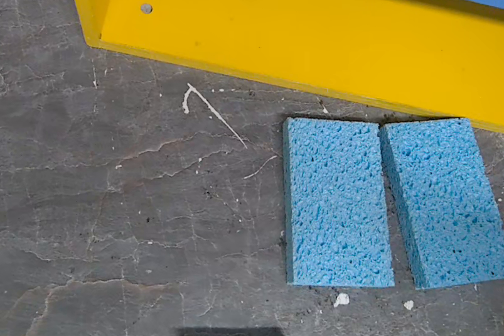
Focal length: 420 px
**How long is the light-blue sponge seen at 336,223 at its longest point (cm)? Reply in plain English.**
I'd put the light-blue sponge seen at 336,223 at 11.9 centimetres.

**Please work out how wide the light-blue sponge seen at 336,223 is. Report lengths in cm. Reply in plain English.**
Around 7.7 centimetres, I'd say.

